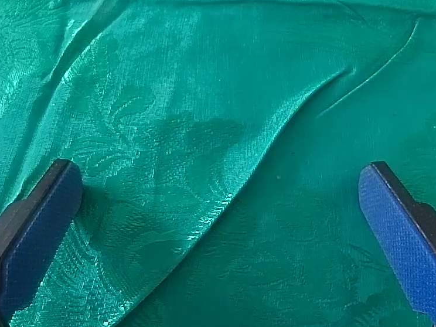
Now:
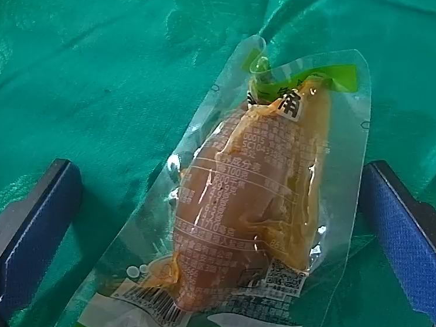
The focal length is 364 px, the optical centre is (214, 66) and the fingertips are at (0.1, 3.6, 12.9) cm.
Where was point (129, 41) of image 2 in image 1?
out of view
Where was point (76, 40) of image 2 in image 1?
out of view
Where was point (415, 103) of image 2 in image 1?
[216, 110]
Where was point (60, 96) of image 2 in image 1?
out of view
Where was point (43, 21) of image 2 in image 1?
out of view
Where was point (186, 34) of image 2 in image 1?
out of view
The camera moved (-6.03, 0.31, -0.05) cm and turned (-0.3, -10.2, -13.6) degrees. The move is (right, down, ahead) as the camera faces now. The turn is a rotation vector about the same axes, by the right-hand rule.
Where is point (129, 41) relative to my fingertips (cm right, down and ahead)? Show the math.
Match in image 1: out of view, so can't triangulate
Depth: about 15.3 cm
Right of the camera = (x - centre x) * depth / focal length = (129 - 214) * 15.3 / 364 = -3.6 cm
Down from the camera = (y - centre y) * depth / focal length = (41 - 66) * 15.3 / 364 = -1.1 cm
Offset = (right, down, depth) - fingertips = (-3.6, -1.1, 15.3) - (0.1, 3.6, 12.9) = (-3.7, -4.7, 2.4) cm
Would closing now pinch that exact spot? no
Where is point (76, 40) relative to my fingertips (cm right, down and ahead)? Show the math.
Match in image 1: out of view, so can't triangulate
Depth: about 15.4 cm
Right of the camera: about -6.2 cm
Down from the camera: about -1.2 cm
Offset = (right, down, depth) - fingertips = (-6.2, -1.2, 15.4) - (0.1, 3.6, 12.9) = (-6.3, -4.8, 2.5) cm
Would closing now pinch that exact spot? no
